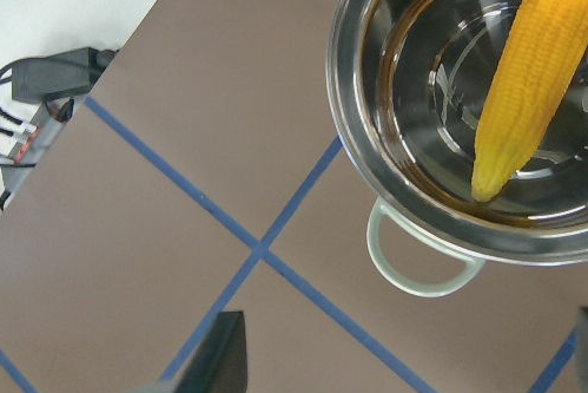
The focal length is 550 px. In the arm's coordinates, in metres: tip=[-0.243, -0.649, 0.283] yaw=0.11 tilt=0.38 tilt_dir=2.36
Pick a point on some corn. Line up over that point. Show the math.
Corn: at (557, 14)
Spot straight below the gripper: (466, 261)
Offset right in the image ≈ 0.071 m
Offset up in the image ≈ 0.162 m
Image right, in the arm's axes = (cos(yaw), sin(yaw)) = (cos(0.11), sin(0.11)) = (0.994, 0.110)
Image up, in the arm's axes = (-sin(yaw), cos(yaw)) = (-0.110, 0.994)
Move = offset right × image right + offset up × image up = 0.071 × (0.994, 0.110) + 0.162 × (-0.110, 0.994) = (0.053, 0.169) m
New position = tip + move = (-0.243, -0.649) + (0.053, 0.169) = (-0.190, -0.480) m
Length of the move = √(0.053² + 0.169²) = 0.177 m
Lined up already (within 0.02 m)? 0.177 ≥ 0.02, so no
